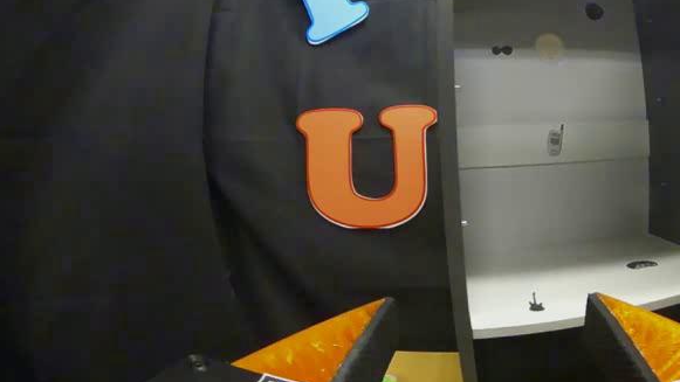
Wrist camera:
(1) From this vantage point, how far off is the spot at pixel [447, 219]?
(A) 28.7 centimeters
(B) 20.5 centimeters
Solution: (A) 28.7 centimeters
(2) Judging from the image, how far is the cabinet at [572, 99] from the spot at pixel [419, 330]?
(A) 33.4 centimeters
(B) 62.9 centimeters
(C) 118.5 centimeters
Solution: (B) 62.9 centimeters
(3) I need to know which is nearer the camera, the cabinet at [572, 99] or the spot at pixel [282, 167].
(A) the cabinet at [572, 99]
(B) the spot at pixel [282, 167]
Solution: (A) the cabinet at [572, 99]
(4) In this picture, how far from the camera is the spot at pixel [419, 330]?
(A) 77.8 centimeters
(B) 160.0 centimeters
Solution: (A) 77.8 centimeters
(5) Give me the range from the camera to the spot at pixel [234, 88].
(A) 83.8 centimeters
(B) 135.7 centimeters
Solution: (A) 83.8 centimeters
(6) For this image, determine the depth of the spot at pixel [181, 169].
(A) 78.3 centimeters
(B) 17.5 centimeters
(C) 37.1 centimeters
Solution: (A) 78.3 centimeters
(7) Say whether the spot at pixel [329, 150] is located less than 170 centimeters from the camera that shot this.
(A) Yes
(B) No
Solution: (A) Yes
